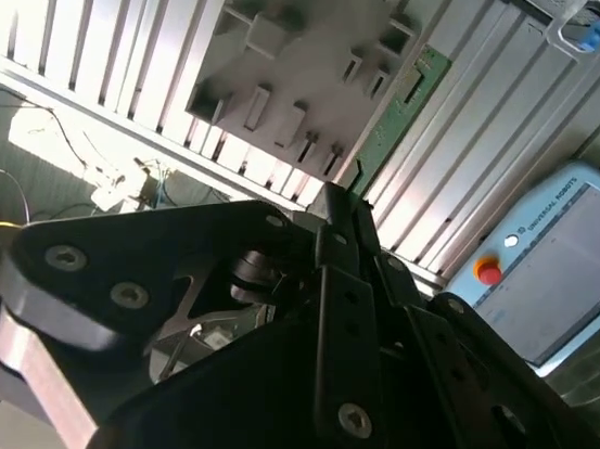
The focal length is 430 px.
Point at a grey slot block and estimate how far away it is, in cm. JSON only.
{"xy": [263, 92], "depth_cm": 50.6}
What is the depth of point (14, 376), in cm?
8.1
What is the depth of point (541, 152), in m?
0.529
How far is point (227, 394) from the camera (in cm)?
6.8
